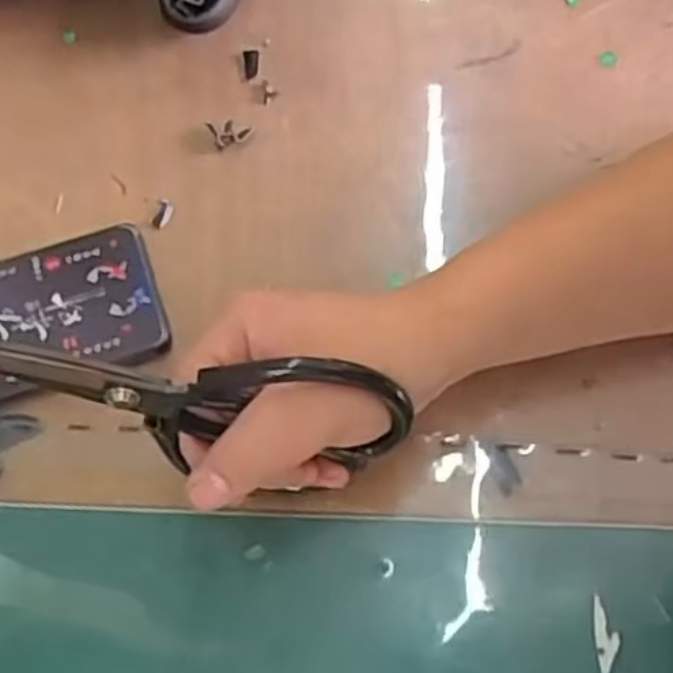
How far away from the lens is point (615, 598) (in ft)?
1.237

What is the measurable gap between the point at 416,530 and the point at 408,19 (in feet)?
0.985

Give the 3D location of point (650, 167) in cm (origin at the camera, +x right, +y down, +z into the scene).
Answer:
(13.4, -7.2, 39.1)

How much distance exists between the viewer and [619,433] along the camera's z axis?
41.6 centimetres

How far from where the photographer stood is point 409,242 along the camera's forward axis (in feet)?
1.549

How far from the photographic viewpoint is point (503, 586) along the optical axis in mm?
383

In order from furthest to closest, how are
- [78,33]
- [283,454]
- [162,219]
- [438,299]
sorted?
[78,33]
[162,219]
[438,299]
[283,454]

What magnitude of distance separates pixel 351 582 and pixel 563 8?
1.137ft

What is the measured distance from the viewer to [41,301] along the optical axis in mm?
441

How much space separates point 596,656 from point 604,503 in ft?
0.217

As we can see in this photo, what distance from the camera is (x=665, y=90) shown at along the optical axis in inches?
19.59

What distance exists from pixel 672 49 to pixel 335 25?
0.616 ft

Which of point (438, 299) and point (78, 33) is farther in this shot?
point (78, 33)

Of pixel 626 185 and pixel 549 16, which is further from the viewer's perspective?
pixel 549 16

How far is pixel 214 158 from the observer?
48.5cm

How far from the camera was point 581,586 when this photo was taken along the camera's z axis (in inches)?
14.99

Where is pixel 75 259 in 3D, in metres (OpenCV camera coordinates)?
(-0.133, -0.039, 0.451)

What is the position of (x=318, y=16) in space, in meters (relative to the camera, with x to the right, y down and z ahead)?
(-0.011, -0.186, 0.528)

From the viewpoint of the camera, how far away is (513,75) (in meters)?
0.510

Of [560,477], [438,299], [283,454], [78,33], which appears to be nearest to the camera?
[283,454]

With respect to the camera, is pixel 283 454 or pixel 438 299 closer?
pixel 283 454

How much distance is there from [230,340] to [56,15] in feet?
0.938
